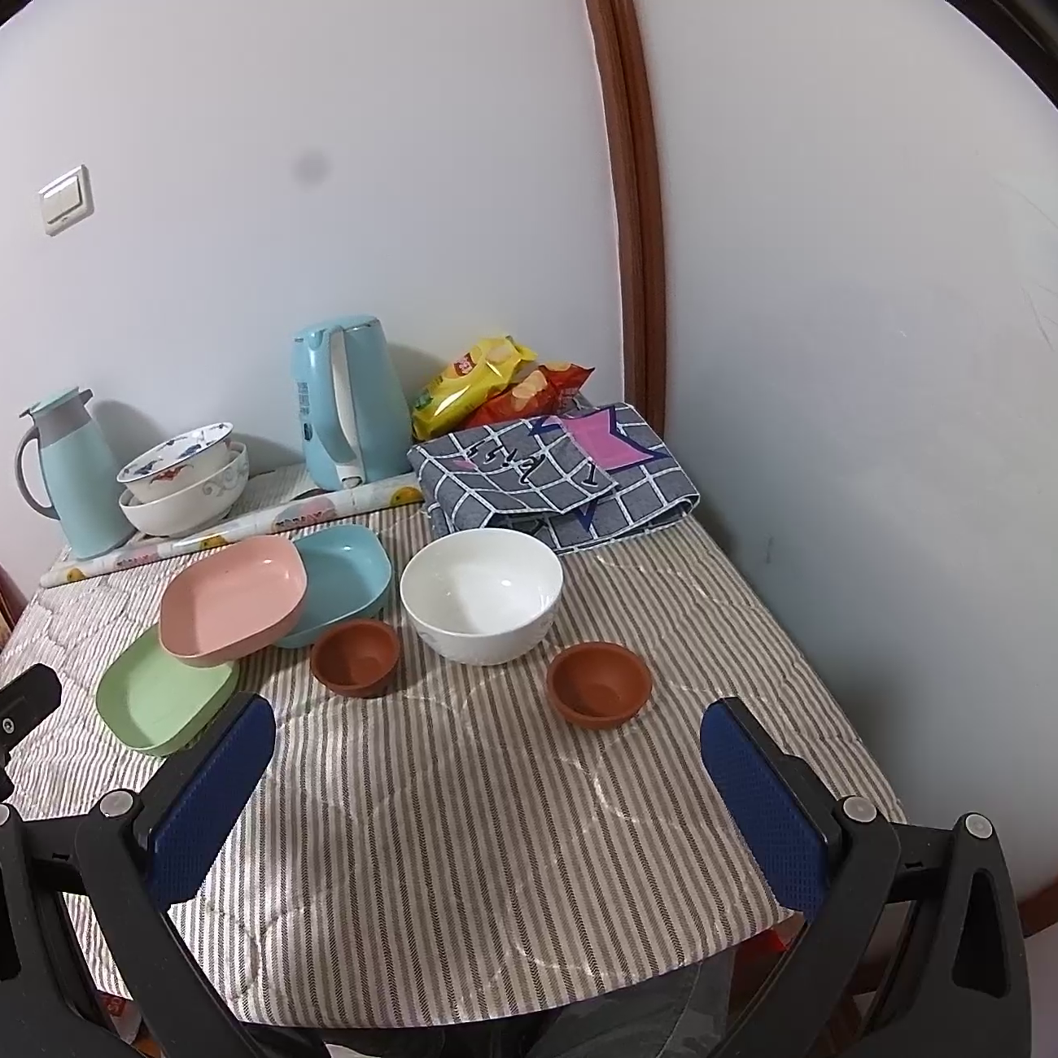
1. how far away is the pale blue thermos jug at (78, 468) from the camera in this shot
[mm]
510 mm
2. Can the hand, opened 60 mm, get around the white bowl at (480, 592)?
No
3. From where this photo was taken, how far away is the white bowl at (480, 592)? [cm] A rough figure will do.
41 cm
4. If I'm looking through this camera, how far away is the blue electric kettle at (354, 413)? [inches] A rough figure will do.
21 in
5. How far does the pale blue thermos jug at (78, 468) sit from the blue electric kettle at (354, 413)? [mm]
413 mm
